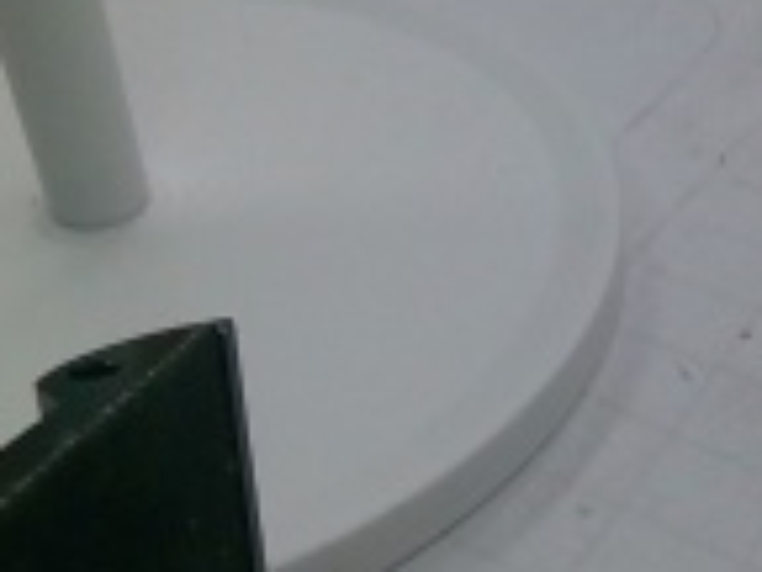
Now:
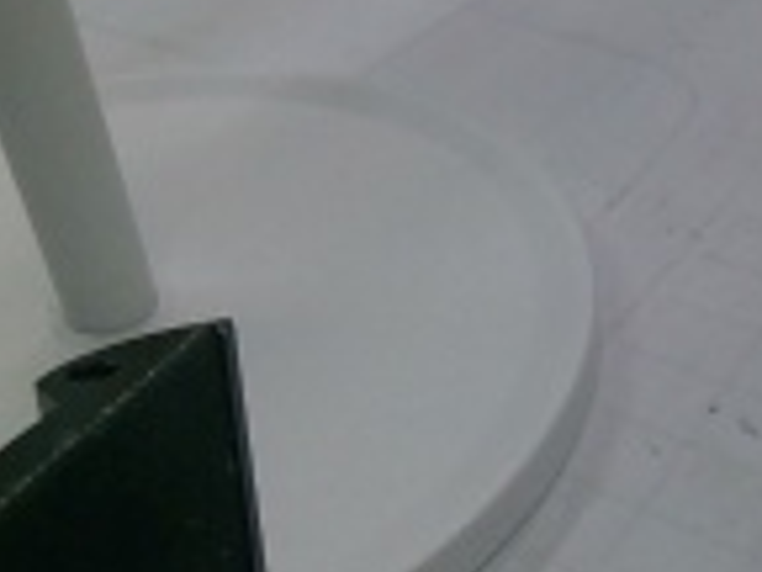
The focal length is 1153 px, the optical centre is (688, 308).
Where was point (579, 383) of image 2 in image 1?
[605, 300]
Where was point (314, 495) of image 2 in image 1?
[321, 403]
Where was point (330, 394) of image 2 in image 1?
[337, 300]
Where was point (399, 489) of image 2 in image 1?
[413, 401]
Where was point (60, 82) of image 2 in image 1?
out of view
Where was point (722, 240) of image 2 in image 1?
[750, 166]
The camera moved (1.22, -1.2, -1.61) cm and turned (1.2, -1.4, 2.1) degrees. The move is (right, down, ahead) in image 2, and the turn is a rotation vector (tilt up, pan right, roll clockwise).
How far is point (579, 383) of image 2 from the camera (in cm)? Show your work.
In image 1: (605, 300)
Lens distortion: small
With the camera's turn undone = (605, 300) rotated by (-1.2, 1.4, -2.1) degrees = (633, 327)
Parallax in y = 327 - 383 = -56 px
Pixels from centre = 327 - 308 = 19 px
Depth = (focal length * move down - pixels from centre * move ahead) / parallax = (1153 * (-1.2) - 19 * (-1.61)) / (-56) = (-1383.6 - (-30.59)) / (-56) = -1353.01 / (-56) = 24.2 cm
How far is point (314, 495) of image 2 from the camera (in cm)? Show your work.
In image 1: (321, 403)
Lens distortion: small
With the camera's turn undone = (321, 403) rotated by (-1.2, 1.4, -2.1) degrees = (355, 439)
Parallax in y = 439 - 495 = -56 px
Pixels from centre = 439 - 308 = 131 px
Depth = (focal length * move down - pixels from centre * move ahead) / parallax = (1153 * (-1.2) - 131 * (-1.61)) / (-56) = (-1383.6 - (-210.91)) / (-56) = -1172.69 / (-56) = 20.9 cm
